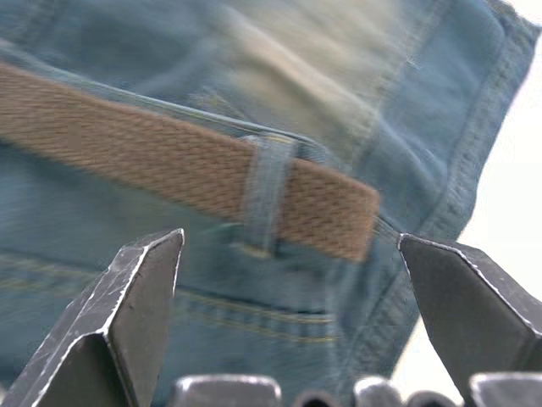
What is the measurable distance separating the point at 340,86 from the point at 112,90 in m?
0.129

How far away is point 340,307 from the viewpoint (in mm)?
159

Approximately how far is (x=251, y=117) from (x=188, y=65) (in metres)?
0.045

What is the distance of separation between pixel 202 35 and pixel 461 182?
17.9 cm

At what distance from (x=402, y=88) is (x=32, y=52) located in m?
0.211

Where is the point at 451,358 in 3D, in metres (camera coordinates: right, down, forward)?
(0.044, 0.038, 0.080)

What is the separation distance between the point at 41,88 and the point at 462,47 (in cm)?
25.7

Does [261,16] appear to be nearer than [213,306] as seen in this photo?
No

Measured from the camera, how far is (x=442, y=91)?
0.220 metres

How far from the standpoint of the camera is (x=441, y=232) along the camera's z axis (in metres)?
0.195

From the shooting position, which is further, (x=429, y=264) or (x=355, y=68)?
(x=355, y=68)

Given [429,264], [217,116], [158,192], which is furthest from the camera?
[217,116]

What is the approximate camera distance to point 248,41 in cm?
19.7

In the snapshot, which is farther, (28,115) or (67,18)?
(67,18)

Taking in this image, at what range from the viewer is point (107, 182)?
137 millimetres

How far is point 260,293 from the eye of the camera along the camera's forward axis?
14.5cm

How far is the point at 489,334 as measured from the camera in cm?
6.7

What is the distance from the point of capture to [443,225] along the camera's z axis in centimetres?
19.7

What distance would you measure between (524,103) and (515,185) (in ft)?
0.231

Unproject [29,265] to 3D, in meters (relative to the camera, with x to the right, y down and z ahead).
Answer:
(-0.099, 0.026, 0.135)

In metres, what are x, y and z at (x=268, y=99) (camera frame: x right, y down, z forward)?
(-0.002, -0.057, 0.188)

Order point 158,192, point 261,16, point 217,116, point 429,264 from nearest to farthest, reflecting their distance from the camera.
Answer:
1. point 429,264
2. point 158,192
3. point 217,116
4. point 261,16

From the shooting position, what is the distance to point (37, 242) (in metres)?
0.137
